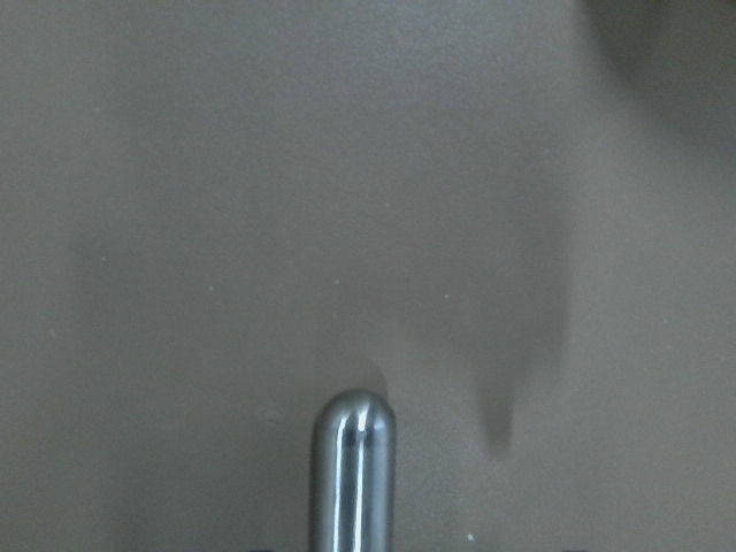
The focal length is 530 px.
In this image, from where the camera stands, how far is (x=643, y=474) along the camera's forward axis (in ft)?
0.617

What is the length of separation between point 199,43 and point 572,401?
168 millimetres

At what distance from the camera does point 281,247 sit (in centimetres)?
17.0

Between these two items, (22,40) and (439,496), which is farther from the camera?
(439,496)

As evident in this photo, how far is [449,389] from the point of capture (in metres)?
0.179

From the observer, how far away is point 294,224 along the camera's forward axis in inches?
6.66

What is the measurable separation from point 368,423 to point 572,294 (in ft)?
0.263

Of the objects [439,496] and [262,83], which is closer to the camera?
[262,83]

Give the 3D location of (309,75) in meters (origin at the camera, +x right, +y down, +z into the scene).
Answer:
(-0.018, -0.061, 0.164)

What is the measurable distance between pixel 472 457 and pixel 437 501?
2.0cm

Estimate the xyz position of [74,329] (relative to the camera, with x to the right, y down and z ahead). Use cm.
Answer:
(-9.4, 1.8, 16.9)

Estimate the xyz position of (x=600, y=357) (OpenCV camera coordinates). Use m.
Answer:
(0.079, 0.028, 0.182)

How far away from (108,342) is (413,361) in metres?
0.099

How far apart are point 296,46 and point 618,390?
0.156m

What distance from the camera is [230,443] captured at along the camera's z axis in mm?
176

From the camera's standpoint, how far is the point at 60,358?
0.556ft

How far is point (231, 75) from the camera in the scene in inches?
6.39

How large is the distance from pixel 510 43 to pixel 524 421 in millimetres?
125

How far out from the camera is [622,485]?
18.8 centimetres

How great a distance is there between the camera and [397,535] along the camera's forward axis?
0.606 feet
